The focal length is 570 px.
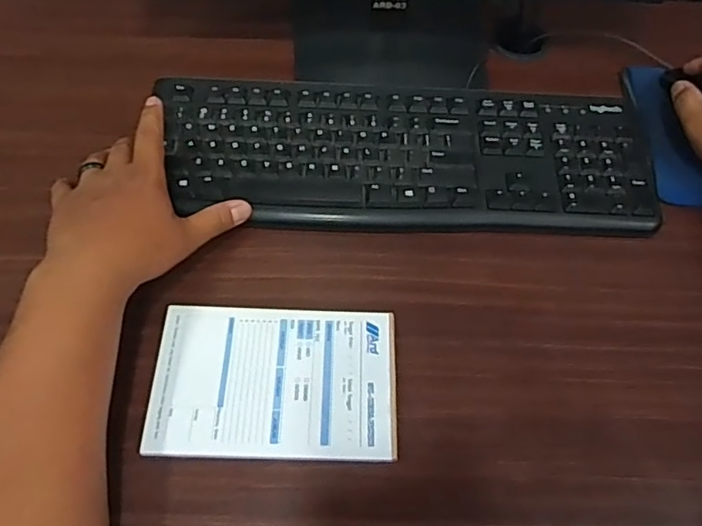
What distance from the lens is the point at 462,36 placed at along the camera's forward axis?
571mm

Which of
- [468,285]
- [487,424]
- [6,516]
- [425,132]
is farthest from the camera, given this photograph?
[425,132]

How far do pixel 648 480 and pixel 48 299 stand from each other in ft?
1.319

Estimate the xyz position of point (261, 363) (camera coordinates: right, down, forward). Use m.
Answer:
(-0.063, 0.072, 0.403)

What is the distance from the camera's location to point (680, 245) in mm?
477

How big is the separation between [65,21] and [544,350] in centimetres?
57.6

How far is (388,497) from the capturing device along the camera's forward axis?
1.197ft

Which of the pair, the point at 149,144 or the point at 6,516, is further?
the point at 149,144

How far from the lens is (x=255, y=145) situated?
0.486 metres

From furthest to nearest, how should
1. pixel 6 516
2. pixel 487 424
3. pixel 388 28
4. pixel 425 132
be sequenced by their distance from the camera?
pixel 388 28, pixel 425 132, pixel 487 424, pixel 6 516

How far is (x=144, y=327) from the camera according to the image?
0.418m

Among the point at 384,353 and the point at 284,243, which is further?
the point at 284,243

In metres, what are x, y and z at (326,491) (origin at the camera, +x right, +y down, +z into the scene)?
(-0.016, 0.147, 0.367)

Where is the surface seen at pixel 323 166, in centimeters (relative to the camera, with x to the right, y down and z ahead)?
(-2.4, -8.2, 47.9)

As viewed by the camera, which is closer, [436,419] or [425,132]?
[436,419]

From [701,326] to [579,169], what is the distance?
157 millimetres

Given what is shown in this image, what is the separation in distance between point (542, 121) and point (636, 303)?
180 mm

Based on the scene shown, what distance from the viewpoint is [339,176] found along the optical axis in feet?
1.560

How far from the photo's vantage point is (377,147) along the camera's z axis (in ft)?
1.612

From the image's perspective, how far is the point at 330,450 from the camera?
1.236 ft

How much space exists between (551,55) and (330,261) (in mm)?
336

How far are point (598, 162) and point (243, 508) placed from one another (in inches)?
15.63

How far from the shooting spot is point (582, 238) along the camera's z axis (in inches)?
18.48
